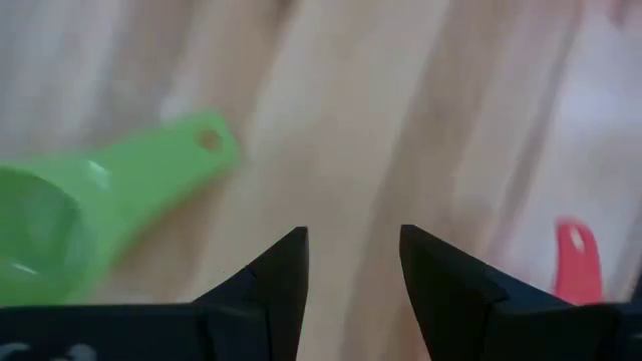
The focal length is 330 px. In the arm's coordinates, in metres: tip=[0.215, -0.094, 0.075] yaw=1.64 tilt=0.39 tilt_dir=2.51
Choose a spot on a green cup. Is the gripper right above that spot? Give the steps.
Green cup: at (60, 215)
Going straight down, the gripper lands at: (302, 207)
Error right in the picture ≈ -0.124 m
Error up in the picture ≈ 0.001 m
Picture right, in the arm's axes = (cos(yaw), sin(yaw)) = (cos(1.64), sin(1.64)) = (-0.069, 0.998)
Picture up, in the arm's axes = (-sin(yaw), cos(yaw)) = (-0.998, -0.069)
Move = error right * picture right + error up * picture up = -0.124 * (-0.069, 0.998) + 0.001 * (-0.998, -0.069) = (0.008, -0.124) m
New position = tip + move = (0.215, -0.094) + (0.008, -0.124) = (0.223, -0.218) m
Length of the move = sqrt(0.008^2 + (-0.124)^2) = 0.124 m
Lined up (within 0.02 m)? 0.124 >= 0.02, so no
